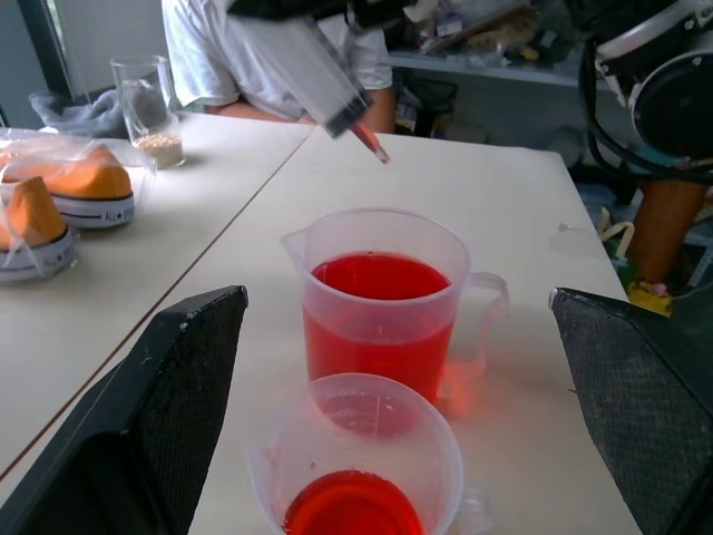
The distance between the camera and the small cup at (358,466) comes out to 203 mm.
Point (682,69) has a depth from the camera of 233 mm.
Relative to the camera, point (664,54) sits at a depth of 242 mm.
